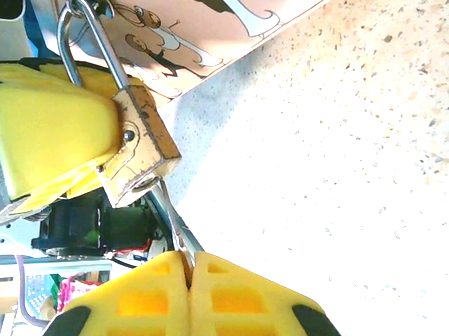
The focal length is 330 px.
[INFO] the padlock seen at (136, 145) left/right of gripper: left
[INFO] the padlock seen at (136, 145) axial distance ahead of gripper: 12 millimeters
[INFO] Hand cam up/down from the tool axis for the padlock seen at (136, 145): up
